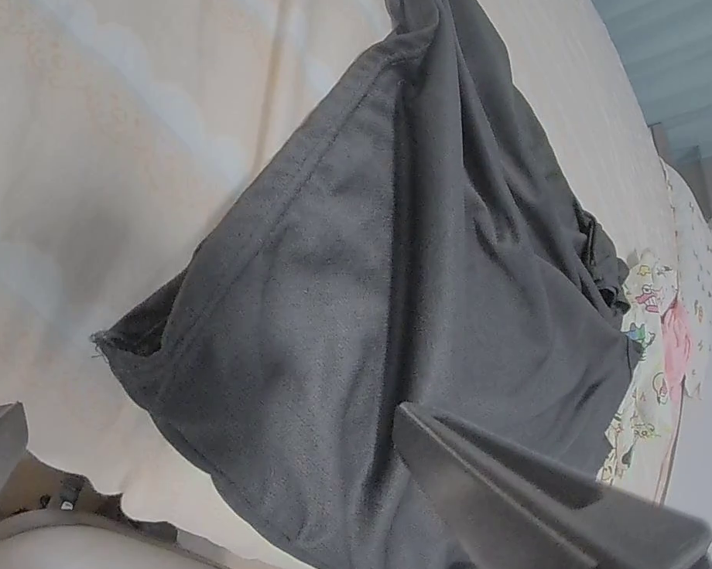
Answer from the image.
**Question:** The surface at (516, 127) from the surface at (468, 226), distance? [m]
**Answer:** 0.097 m

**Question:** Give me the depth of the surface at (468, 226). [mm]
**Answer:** 245 mm

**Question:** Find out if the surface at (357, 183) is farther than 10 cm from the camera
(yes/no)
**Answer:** yes

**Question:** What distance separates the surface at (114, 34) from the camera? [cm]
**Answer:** 10.4 cm

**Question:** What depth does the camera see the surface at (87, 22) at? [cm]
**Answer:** 9.7 cm

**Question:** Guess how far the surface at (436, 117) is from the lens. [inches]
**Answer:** 8.3 in

